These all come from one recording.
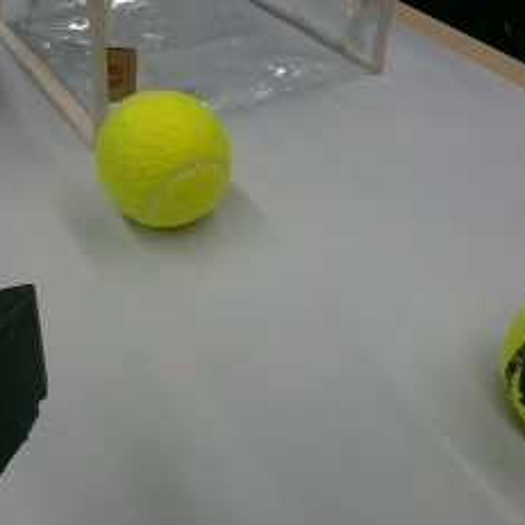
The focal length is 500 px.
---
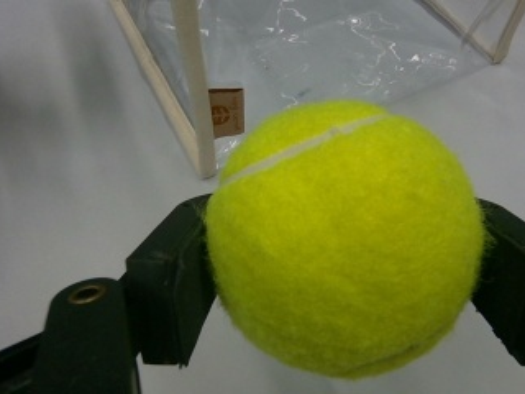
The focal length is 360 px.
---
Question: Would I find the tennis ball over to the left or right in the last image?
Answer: right

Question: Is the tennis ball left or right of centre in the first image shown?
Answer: left

